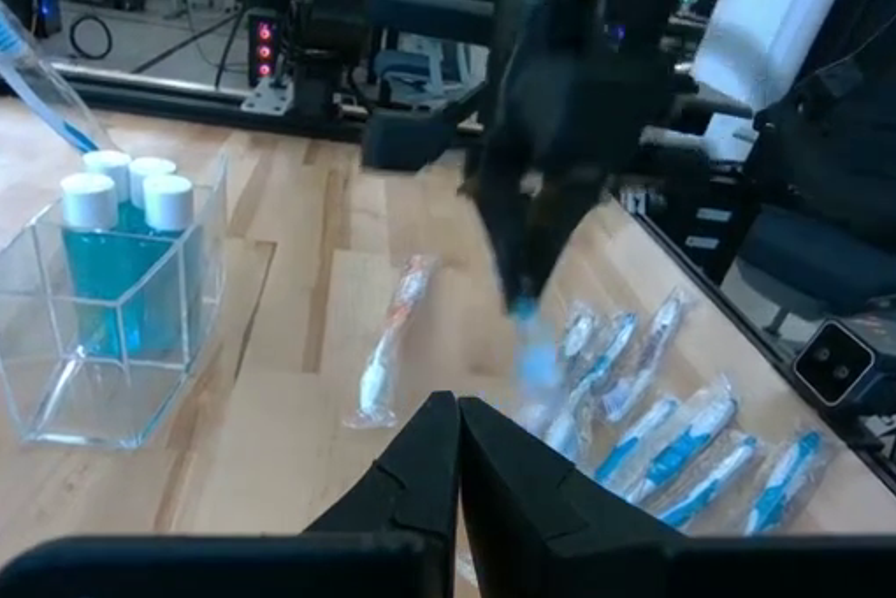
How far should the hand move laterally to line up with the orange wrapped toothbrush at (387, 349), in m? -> Left 0.023 metres
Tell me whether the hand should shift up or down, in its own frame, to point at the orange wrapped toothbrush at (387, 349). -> Down
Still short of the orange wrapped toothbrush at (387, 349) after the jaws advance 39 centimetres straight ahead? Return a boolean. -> False
